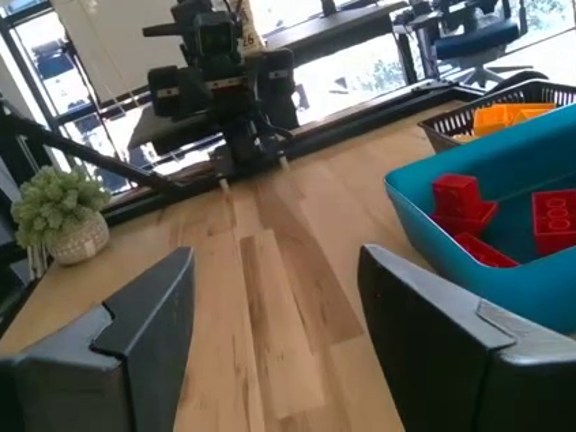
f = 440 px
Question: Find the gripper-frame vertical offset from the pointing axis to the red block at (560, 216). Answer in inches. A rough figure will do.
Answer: Move 3 inches down.

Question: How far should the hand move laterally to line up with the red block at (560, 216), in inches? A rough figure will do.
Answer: That's 9 inches right.

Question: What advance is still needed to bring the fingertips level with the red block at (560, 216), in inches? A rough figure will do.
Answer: About 9 inches, forward only.

